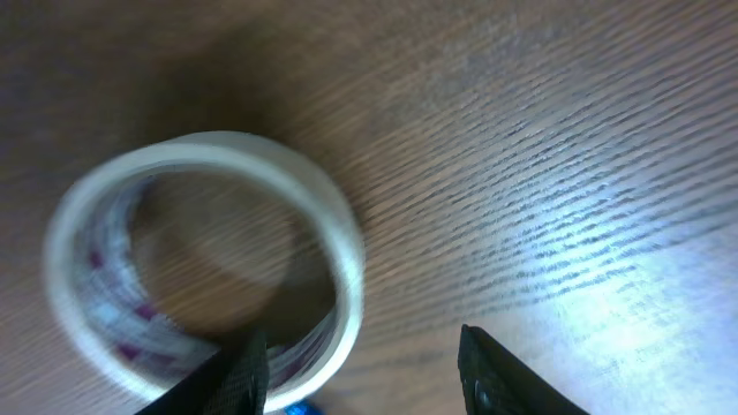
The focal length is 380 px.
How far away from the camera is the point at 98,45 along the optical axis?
10.8cm

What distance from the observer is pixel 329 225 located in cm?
10.0

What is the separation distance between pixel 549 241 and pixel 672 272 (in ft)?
0.156

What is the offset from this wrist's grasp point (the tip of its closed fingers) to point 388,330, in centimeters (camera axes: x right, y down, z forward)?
(0.9, 1.1, 4.4)

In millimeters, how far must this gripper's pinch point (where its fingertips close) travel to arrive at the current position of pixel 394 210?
46

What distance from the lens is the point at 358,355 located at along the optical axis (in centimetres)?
14.3

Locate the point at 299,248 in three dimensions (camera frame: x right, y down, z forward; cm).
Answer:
(-2.3, 1.4, 12.8)

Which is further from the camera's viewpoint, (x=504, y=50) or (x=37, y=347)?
(x=37, y=347)

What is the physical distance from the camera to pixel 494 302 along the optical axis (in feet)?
0.443

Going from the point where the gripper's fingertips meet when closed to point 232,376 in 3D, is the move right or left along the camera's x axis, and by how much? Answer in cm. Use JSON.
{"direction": "left", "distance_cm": 2.5}

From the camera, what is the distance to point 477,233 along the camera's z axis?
0.127m

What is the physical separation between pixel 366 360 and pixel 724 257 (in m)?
0.132

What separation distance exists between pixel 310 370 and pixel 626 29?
13.8cm

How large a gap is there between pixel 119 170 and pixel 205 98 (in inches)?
1.29

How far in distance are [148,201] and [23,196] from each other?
4.2 centimetres

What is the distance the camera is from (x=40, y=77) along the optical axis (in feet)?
0.365

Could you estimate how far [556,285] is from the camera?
0.435ft

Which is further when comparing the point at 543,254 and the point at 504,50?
the point at 543,254

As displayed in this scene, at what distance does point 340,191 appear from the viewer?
0.122 m

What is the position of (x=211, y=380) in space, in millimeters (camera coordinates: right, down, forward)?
(-27, 30, 65)

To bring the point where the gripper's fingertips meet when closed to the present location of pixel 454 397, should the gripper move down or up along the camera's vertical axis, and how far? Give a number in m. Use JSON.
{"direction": "down", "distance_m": 0.042}

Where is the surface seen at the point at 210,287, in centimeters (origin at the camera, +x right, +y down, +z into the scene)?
(-5.6, 2.9, 13.4)

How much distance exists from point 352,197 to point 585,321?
98 mm

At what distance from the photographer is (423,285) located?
13.3cm
